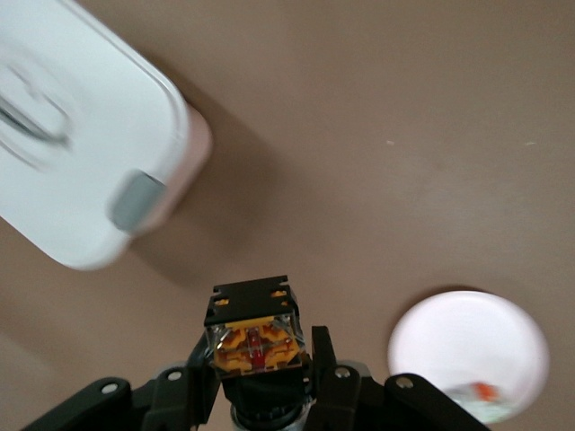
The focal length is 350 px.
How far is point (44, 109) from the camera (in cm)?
36.8
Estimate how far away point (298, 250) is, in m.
0.49
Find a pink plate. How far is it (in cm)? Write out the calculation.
Pixel: (467, 351)
Edge pixels: (405, 314), (543, 387)
Span in the image = sqrt((543 - 405)^2 + (387 - 314)^2) = 156 px
Physical span: about 19.9 cm
Distance from the camera = focal length * physical span / span in the image = 350 * 19.9 / 156 = 44.6 cm
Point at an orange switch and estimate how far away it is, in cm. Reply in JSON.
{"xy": [253, 337], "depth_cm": 12.4}
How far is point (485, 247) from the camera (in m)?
0.45
